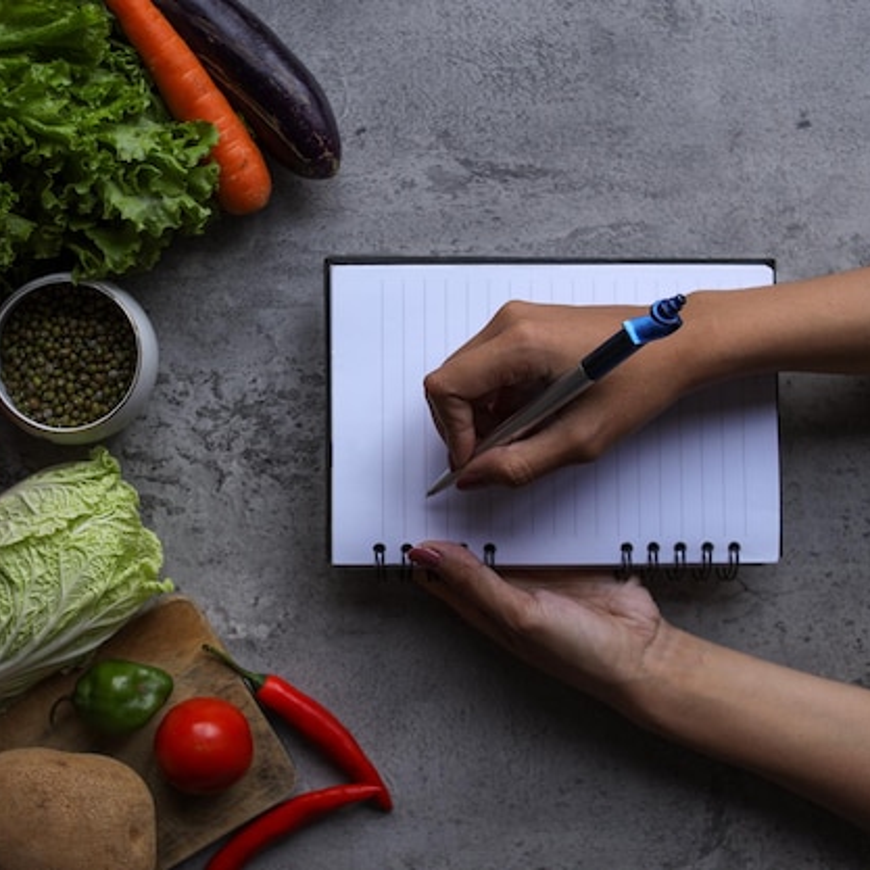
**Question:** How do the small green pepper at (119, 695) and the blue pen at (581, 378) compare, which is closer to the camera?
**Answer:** blue pen

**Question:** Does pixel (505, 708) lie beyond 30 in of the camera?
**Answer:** Yes.

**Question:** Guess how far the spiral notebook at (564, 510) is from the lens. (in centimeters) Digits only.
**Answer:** 87.2

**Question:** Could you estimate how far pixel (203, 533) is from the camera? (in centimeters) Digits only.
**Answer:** 90.9

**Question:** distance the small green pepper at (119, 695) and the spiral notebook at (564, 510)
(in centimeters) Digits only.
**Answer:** 22.9

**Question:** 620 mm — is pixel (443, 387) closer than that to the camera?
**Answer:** No.

